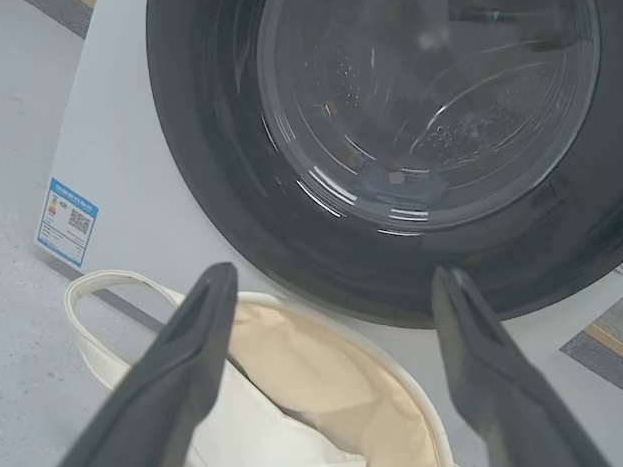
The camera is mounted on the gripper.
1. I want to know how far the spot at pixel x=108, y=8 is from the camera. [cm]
49.7
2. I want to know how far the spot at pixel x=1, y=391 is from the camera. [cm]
57.4
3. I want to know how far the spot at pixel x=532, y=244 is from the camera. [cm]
44.3
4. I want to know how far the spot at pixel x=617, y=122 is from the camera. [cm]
37.8
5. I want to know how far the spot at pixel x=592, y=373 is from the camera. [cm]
117.6
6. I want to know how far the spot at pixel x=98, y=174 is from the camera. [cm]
60.8
